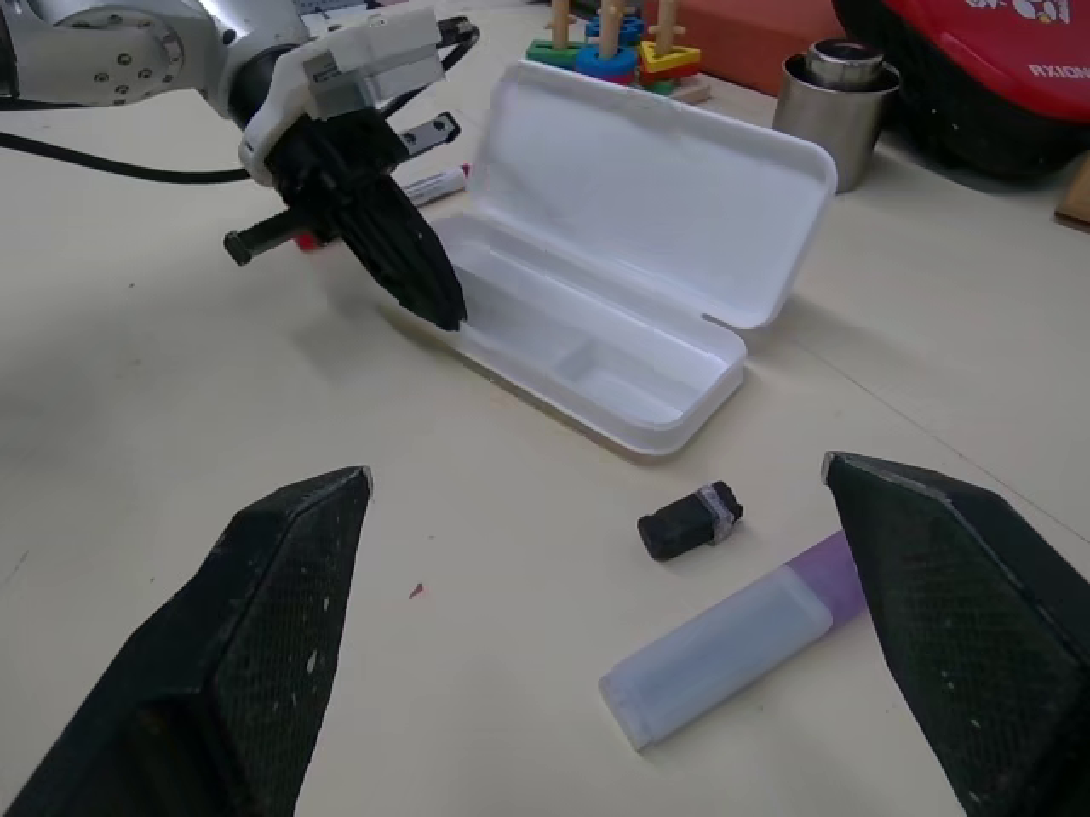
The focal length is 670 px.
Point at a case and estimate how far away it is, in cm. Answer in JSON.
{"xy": [637, 225], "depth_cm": 35.3}
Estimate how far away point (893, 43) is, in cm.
44.6
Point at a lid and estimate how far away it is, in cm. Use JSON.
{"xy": [694, 205], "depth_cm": 33.2}
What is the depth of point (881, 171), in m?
0.486
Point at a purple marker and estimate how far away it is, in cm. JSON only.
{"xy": [743, 637], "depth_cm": 22.8}
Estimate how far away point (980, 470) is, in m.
0.293
